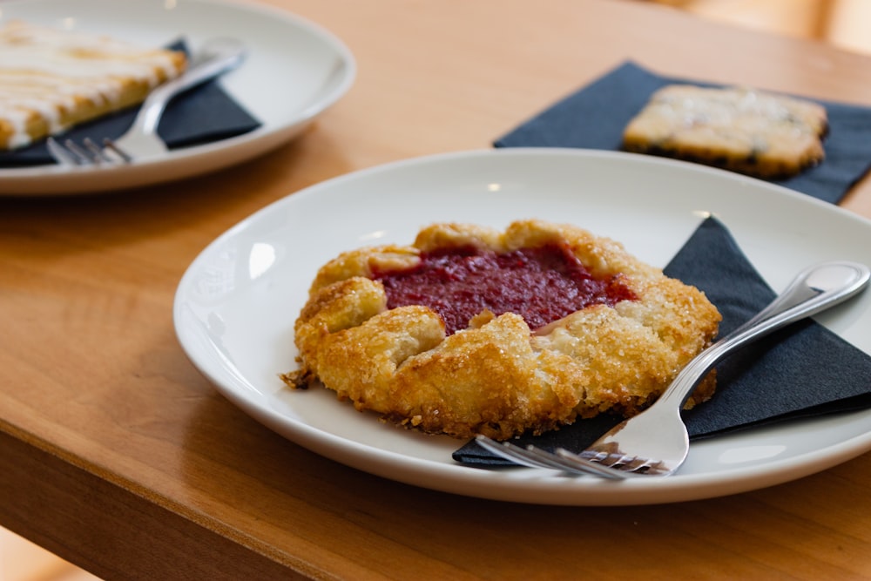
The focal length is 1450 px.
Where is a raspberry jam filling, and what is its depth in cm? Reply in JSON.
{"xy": [501, 284], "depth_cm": 46.0}
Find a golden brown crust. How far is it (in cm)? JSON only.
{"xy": [500, 346], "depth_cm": 41.9}
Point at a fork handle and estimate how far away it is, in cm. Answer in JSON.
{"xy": [190, 79], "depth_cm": 67.9}
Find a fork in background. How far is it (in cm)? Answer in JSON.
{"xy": [151, 113], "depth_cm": 63.8}
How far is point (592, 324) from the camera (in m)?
0.432
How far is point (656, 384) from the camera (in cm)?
42.1
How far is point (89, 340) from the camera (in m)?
0.501
